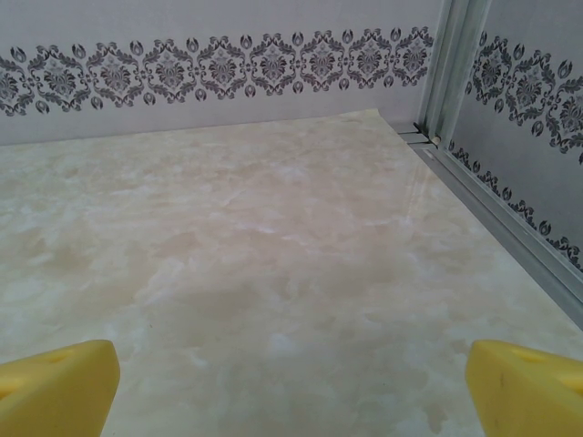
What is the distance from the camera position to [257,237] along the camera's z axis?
0.918 ft

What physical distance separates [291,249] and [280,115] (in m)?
0.267

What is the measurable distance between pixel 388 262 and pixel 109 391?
0.209 metres

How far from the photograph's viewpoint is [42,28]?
0.367 m

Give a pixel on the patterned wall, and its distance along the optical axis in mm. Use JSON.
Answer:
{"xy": [219, 64], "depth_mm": 424}

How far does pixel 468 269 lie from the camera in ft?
0.847

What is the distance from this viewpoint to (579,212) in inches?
13.15

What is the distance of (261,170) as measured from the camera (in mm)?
356

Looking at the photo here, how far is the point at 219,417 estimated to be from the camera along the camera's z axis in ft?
0.585

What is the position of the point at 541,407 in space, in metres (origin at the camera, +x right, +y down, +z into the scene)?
(0.047, 0.035, 0.067)

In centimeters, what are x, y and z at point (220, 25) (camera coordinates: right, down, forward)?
(-8.0, -22.1, 39.9)

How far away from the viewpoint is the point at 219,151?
0.387 metres

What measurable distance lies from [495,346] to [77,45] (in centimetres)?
46.5

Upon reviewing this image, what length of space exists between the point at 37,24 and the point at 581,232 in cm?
57.6

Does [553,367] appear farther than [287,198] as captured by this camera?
No

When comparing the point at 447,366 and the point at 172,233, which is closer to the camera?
the point at 447,366

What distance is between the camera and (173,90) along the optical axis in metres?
0.431

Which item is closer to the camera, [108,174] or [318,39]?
[108,174]
